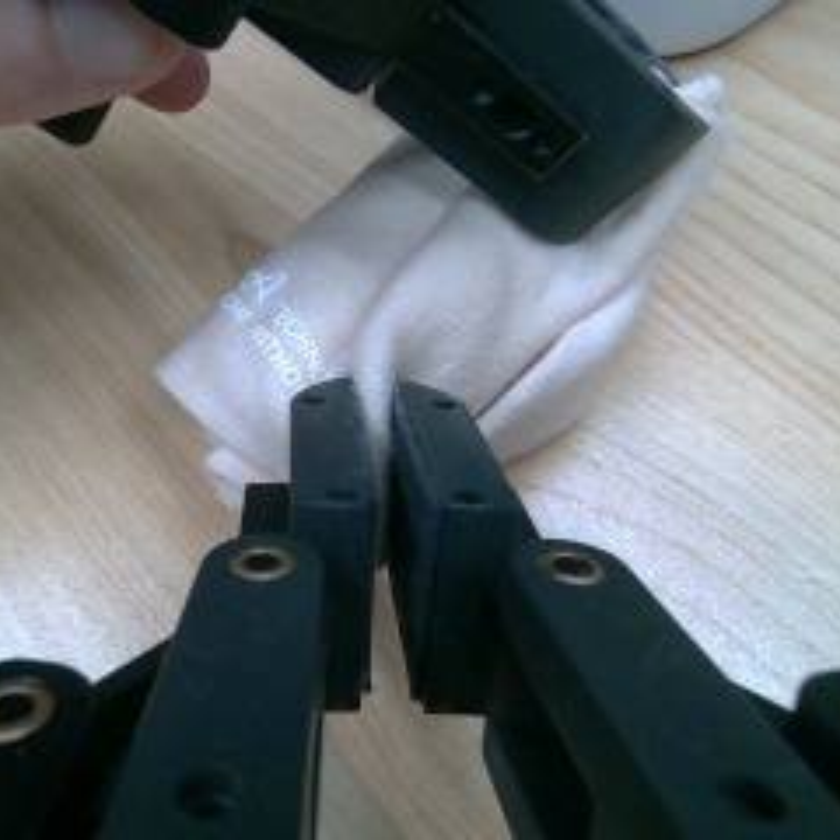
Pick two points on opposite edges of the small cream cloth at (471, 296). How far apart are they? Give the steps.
Physical size ≈ 7.4 cm
Edges: (163, 360), (656, 258)
Size in pixels = √((656 - 163)² + (360 - 258)²) = 503 px
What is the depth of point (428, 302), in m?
0.09
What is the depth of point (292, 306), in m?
0.10
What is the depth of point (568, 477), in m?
0.12
